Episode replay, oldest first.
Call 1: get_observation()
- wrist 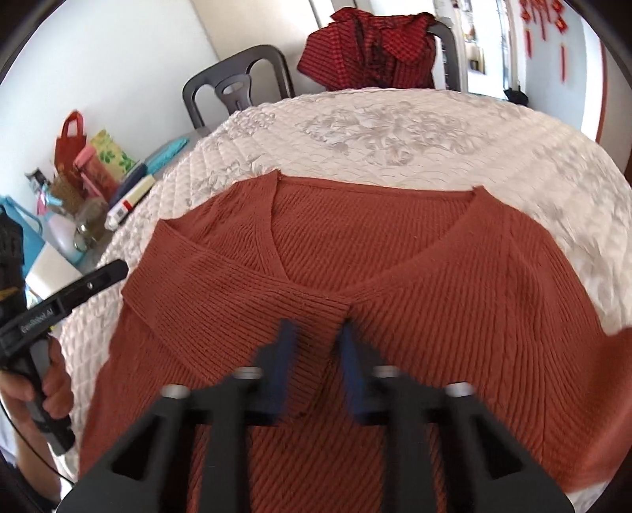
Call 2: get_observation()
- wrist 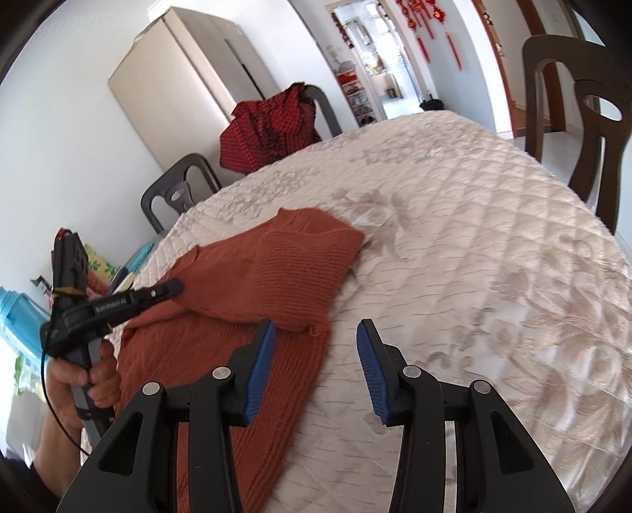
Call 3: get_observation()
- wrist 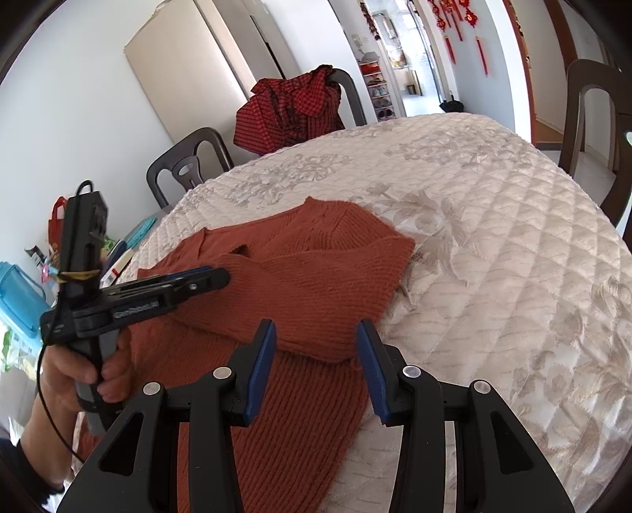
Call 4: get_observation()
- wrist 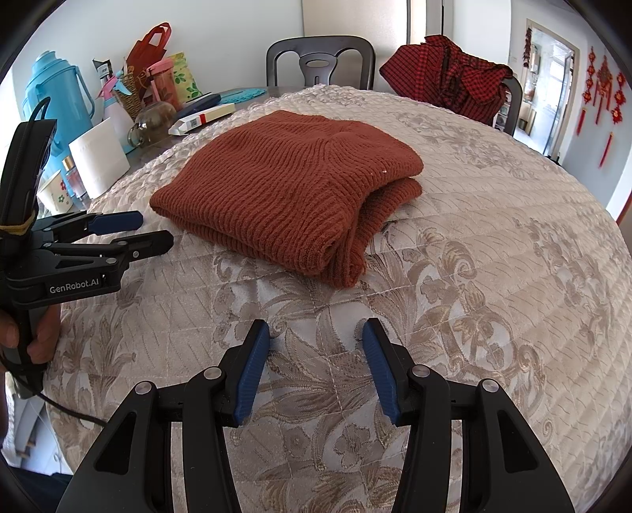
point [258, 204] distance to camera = 13.1 centimeters
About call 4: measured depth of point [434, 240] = 16.0 centimeters
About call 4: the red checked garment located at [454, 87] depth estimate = 49.0 centimeters
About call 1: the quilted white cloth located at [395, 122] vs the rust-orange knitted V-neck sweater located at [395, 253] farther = the quilted white cloth
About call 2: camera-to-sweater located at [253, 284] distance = 19.3 centimeters
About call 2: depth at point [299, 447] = 11.2 centimeters
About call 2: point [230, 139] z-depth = 80.2 centimeters
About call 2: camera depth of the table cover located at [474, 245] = 15.4 centimeters
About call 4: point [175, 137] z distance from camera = 36.5 centimeters
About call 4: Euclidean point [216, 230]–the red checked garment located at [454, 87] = 78.6 centimeters
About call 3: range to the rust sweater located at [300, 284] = 17.9 centimeters
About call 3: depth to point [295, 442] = 10.4 centimeters
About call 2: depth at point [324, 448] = 10.7 centimeters
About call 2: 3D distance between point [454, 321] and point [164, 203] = 111.6 centimeters
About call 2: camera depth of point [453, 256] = 15.8 centimeters
